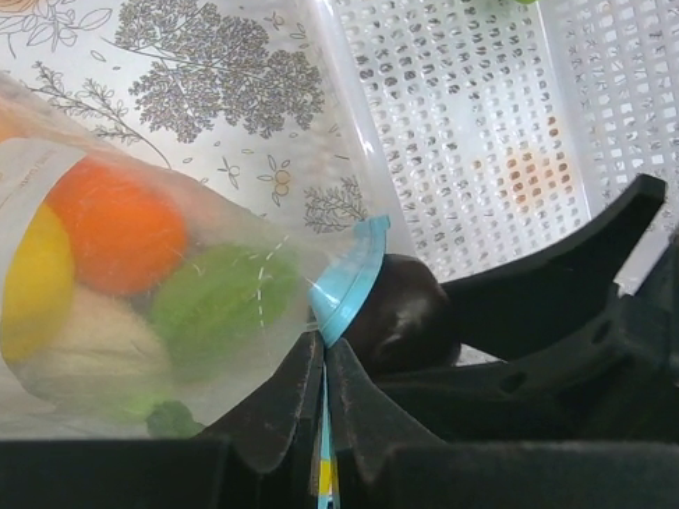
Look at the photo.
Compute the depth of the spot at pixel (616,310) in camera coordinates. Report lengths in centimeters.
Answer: Around 15 cm.
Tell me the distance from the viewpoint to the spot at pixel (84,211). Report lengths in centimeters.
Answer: Around 25 cm.
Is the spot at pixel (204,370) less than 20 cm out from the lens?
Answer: No.
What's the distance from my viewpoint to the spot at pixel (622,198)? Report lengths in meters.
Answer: Around 0.21 m.
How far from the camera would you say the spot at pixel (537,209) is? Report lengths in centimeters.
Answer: Around 44 cm.
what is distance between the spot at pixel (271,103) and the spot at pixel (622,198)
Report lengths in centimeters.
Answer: Around 22 cm.
